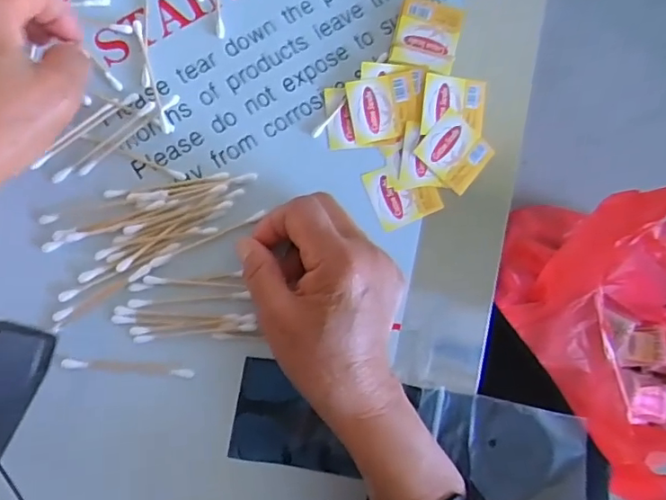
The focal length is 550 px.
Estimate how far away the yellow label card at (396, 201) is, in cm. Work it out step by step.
Edges: (376, 215), (437, 188)
Actual span ≈ 4.2 cm
Apparent span = √((437 − 376)² + (215 − 188)²) = 67 px
Depth = focal length × actual span ÷ apparent span = 550 × 4.2 ÷ 67 = 34.5 cm
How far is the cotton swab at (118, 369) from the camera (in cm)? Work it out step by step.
Edges: (60, 362), (194, 372)
Actual span ≈ 7.8 cm
Apparent span = √((194 − 60)² + (372 − 362)²) = 134 px
Depth = focal length × actual span ÷ apparent span = 550 × 7.8 ÷ 134 = 32.0 cm
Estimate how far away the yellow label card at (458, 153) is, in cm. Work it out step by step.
Edges: (431, 127), (477, 176)
Actual span ≈ 4.3 cm
Apparent span = √((477 − 431)² + (176 − 127)²) = 67 px
Depth = focal length × actual span ÷ apparent span = 550 × 4.3 ÷ 67 = 35.3 cm
